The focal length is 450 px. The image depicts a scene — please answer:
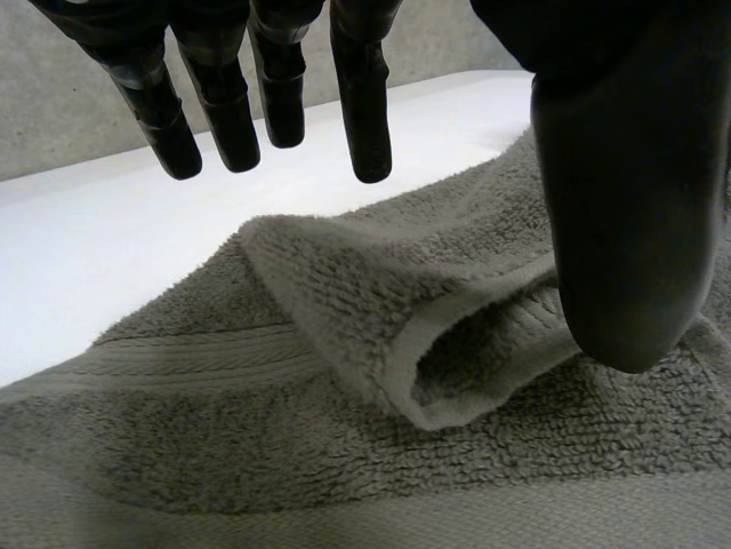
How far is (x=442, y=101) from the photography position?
70.6cm

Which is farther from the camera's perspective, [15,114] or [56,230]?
[15,114]

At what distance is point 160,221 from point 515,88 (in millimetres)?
589

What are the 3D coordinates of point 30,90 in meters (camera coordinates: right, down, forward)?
(-0.413, -0.230, 0.545)

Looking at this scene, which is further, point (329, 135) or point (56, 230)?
point (329, 135)

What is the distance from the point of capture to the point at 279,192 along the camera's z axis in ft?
1.424

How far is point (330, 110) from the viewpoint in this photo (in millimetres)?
730

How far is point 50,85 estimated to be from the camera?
555 mm

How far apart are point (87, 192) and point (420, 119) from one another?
1.391 feet

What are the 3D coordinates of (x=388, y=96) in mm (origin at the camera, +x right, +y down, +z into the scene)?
(39, -318, 784)

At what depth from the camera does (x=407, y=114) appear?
64.9cm

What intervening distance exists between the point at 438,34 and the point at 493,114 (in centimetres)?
38.1

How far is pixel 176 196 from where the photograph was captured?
45.4 centimetres

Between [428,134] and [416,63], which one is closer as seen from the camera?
[428,134]

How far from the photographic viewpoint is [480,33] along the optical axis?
0.939m

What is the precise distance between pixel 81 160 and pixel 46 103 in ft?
0.251

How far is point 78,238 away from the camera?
0.388 m
